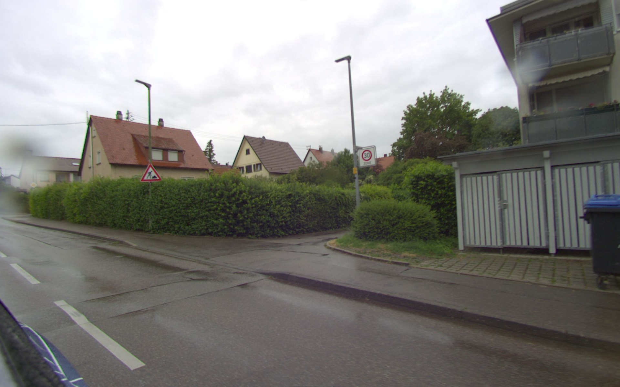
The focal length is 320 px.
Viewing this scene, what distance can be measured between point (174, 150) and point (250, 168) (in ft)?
45.1

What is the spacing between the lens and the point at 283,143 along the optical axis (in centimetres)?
5246

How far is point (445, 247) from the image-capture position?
7.73 metres

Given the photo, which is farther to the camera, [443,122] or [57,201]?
[443,122]

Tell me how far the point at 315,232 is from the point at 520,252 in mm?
10591

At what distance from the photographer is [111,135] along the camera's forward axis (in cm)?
3159

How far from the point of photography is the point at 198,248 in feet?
41.5

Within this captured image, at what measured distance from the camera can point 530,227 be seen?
680 centimetres

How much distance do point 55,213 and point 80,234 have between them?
11.7 meters

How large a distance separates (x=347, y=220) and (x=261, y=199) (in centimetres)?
703

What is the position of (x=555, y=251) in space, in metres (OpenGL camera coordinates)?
(5.05, -1.15, -6.49)

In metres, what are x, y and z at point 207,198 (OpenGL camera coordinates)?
(-3.82, -0.25, -12.57)

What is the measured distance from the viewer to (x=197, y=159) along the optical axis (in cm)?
3657

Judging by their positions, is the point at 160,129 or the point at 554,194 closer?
the point at 554,194

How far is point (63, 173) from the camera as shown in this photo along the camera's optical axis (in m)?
55.5

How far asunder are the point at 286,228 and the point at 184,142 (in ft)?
90.3

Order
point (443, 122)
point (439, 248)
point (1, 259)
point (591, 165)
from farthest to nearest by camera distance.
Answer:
point (443, 122)
point (1, 259)
point (439, 248)
point (591, 165)

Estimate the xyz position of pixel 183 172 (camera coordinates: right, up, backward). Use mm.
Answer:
(-12911, 2083, -34331)

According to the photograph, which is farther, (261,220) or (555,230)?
(261,220)

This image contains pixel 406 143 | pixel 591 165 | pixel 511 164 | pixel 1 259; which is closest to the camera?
pixel 591 165

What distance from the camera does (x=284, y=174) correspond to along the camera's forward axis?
45.4 m

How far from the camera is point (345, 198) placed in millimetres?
18431

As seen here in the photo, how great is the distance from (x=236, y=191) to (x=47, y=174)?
57.4 metres
